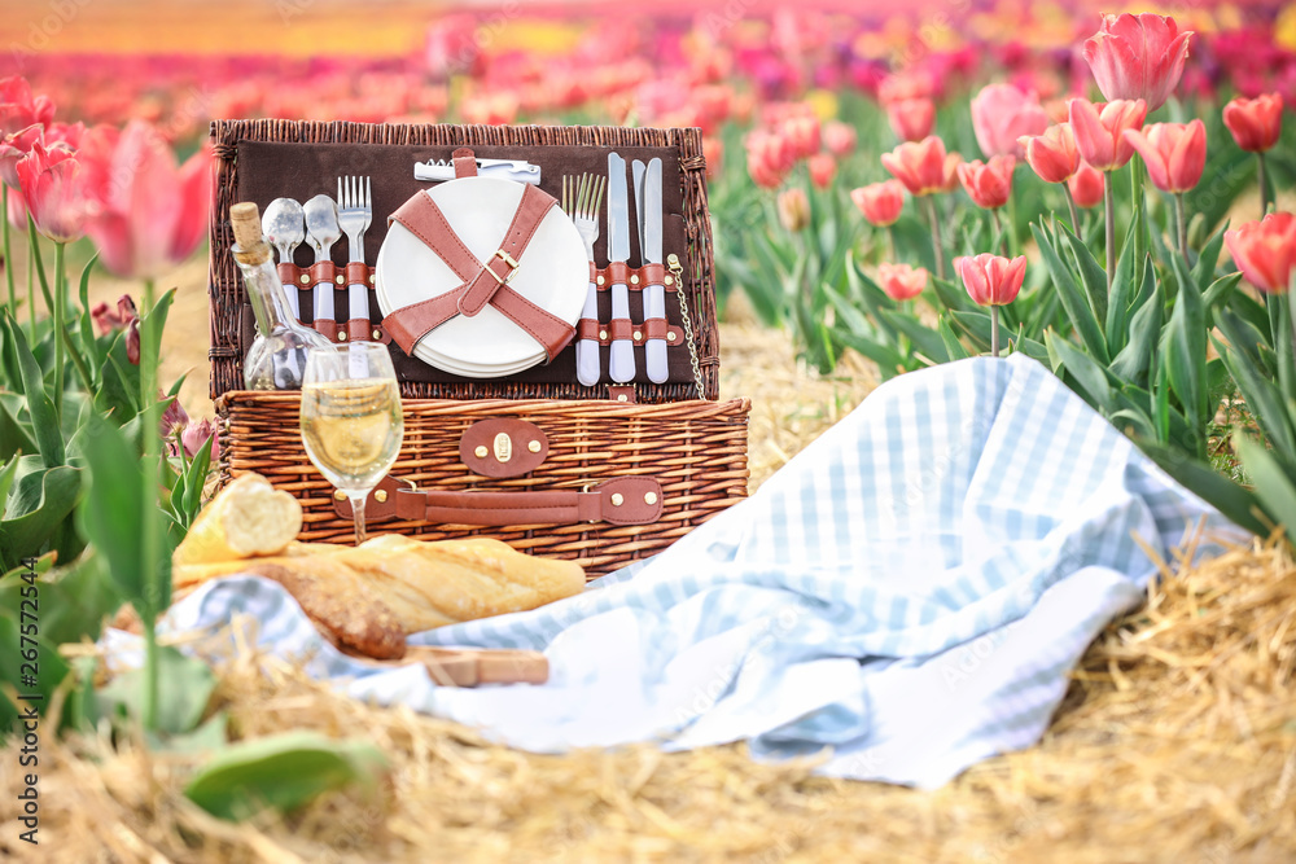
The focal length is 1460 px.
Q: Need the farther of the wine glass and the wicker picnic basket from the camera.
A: the wicker picnic basket
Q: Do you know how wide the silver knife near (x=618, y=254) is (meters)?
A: 0.02 m
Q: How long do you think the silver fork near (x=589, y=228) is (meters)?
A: 0.20 m
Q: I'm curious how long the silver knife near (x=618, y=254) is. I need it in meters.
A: 0.21 m
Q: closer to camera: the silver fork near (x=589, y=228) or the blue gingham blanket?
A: the blue gingham blanket
